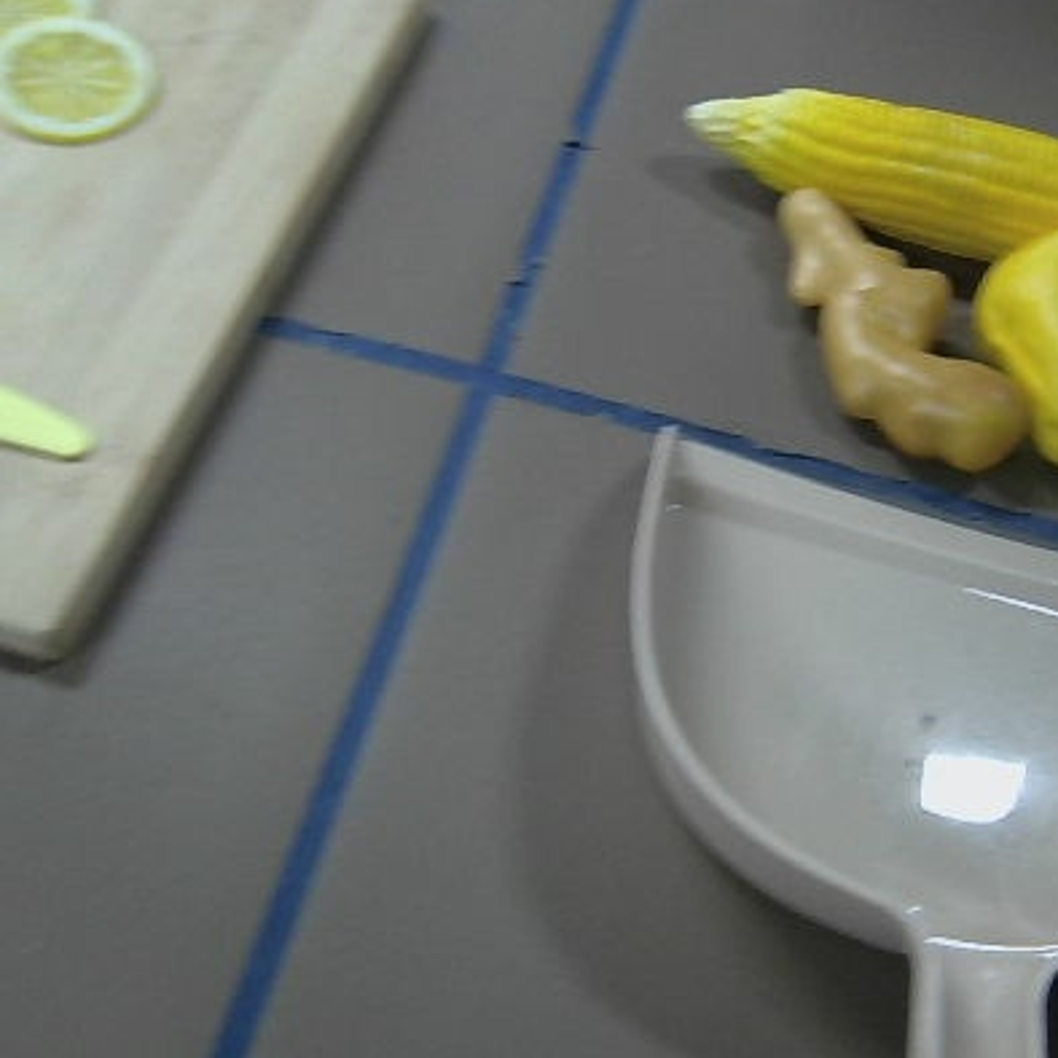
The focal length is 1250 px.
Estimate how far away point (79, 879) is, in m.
0.356
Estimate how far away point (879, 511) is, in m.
0.442
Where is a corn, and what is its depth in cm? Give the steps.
Pixel: (943, 181)
Edges: (912, 239), (940, 110)
Span in pixels = √((940 - 912)² + (239 - 110)²) = 132 px
Real span ≈ 4.7 cm
Depth = focal length · real span / span in pixels = 1250 · 4.7 / 132 = 44.5 cm
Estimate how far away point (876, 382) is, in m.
0.446
